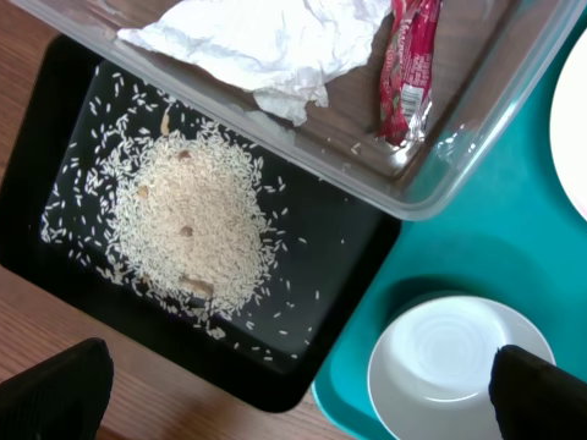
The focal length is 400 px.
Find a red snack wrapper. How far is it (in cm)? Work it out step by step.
Position in the image: (406, 72)
Opposite edges: (381, 69), (431, 74)
Size in pixels = sqrt((431 - 381)^2 + (74 - 69)^2) = 50 px
Physical size ≈ 3.1 cm
Depth = focal length * physical size / size in pixels = 400 * 3.1 / 50 = 24.8 cm
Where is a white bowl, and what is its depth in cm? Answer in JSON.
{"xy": [439, 344], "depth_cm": 30.4}
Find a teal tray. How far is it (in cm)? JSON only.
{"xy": [510, 248], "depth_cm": 29.1}
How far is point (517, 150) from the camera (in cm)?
27.9
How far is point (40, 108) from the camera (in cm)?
29.0
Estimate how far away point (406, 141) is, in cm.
28.2
